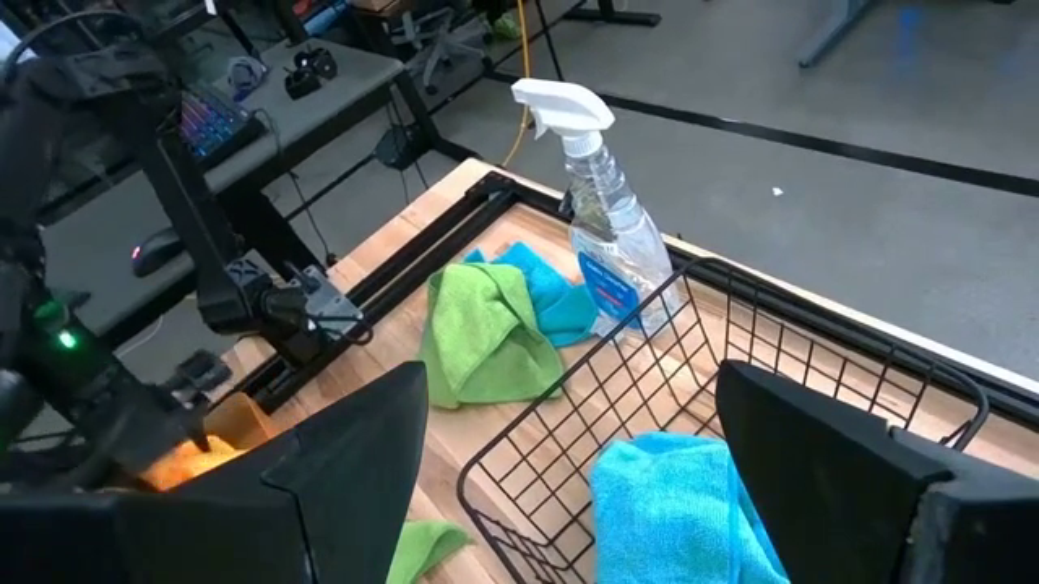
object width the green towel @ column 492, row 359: 13.3 cm.
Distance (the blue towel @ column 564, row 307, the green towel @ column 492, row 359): 10.3 cm.
